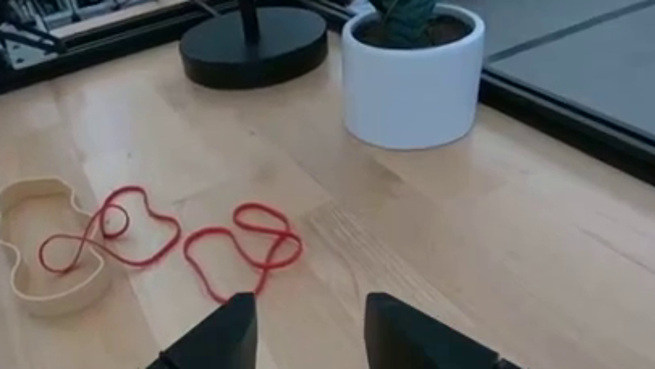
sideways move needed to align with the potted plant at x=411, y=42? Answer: 9.6 centimetres to the right
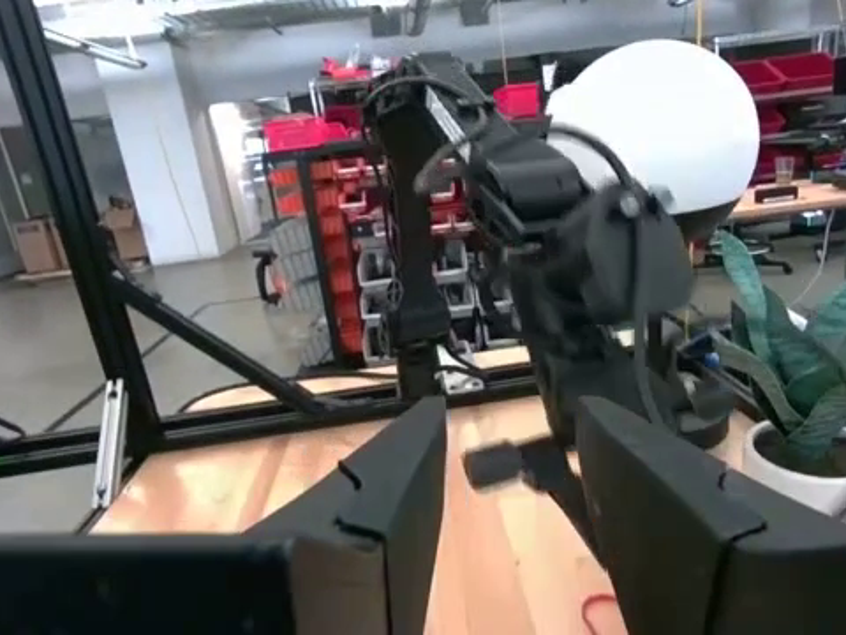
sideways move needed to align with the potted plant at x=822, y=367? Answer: 24.2 centimetres to the right
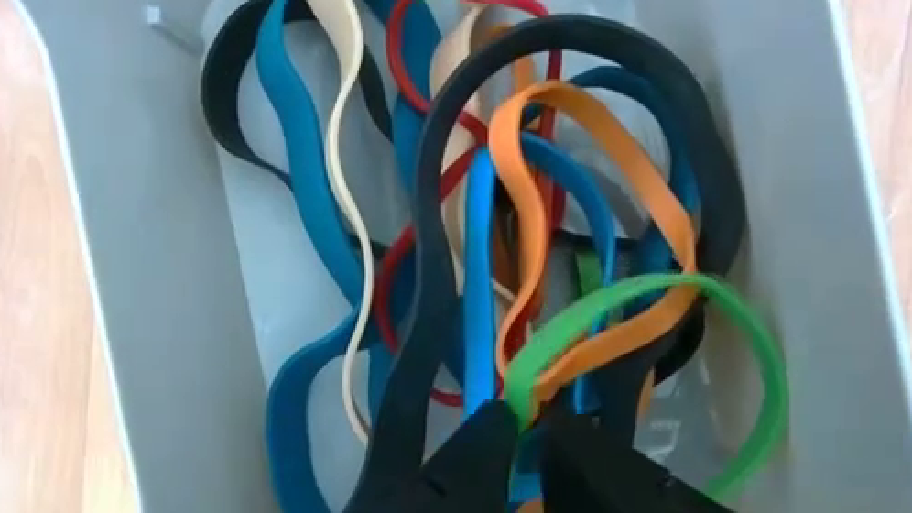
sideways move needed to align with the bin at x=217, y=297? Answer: 7.8 centimetres to the left
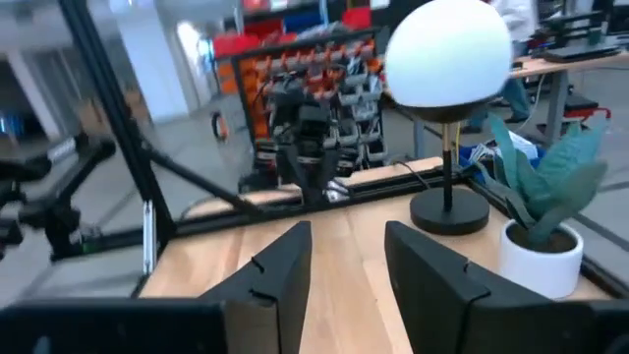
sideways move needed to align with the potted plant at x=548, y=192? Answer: 27.3 centimetres to the right
